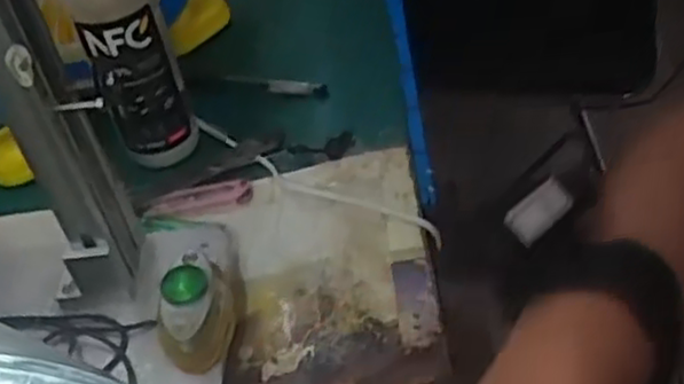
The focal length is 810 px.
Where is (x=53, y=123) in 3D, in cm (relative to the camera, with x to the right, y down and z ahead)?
(-13.1, -3.1, 36.9)

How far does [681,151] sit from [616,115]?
2.317 feet

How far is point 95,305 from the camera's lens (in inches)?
17.15

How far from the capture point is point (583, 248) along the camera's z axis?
34.4 centimetres

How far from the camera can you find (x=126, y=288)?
0.439 meters

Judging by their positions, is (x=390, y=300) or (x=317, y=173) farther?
(x=317, y=173)

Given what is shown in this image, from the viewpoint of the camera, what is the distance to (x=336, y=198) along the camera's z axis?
0.491 metres

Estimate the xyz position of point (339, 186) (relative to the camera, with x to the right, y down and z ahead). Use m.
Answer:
(-0.001, -0.004, 0.497)

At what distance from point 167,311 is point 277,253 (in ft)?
0.305

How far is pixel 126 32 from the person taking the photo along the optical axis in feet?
1.532

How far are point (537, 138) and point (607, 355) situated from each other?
0.965m

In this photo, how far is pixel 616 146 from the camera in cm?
106.4

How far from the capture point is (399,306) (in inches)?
17.48

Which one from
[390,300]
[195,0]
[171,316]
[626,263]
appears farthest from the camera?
[195,0]

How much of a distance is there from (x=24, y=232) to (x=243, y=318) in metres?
0.174

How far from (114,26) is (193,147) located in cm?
11.0

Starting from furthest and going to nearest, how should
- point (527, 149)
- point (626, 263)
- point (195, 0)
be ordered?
point (527, 149) → point (195, 0) → point (626, 263)

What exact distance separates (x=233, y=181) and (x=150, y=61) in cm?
9.0

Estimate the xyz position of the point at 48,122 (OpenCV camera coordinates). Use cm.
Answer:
(-13.2, -3.2, 36.7)

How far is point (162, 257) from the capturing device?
458mm

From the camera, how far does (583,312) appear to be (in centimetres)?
32.2

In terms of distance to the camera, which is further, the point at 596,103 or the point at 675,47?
the point at 596,103

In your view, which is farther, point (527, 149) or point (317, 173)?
point (527, 149)
